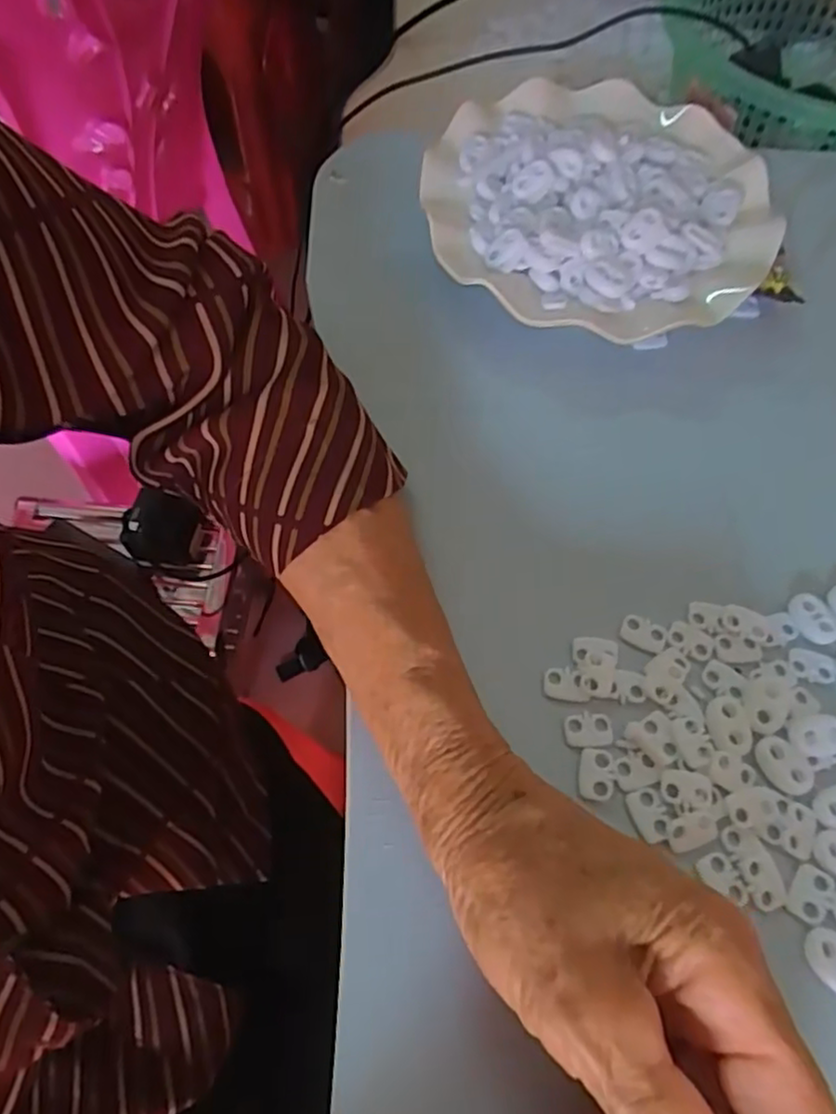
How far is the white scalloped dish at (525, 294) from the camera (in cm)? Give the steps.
Endpoints: (428, 223), (786, 223)
Actual span ≈ 18.4 cm
Apparent span = 786 - 428 = 358 px
Focal length ≈ 680 px
Distance = focal length × actual span / apparent span = 680 × 18.4 / 358 = 34.9 cm
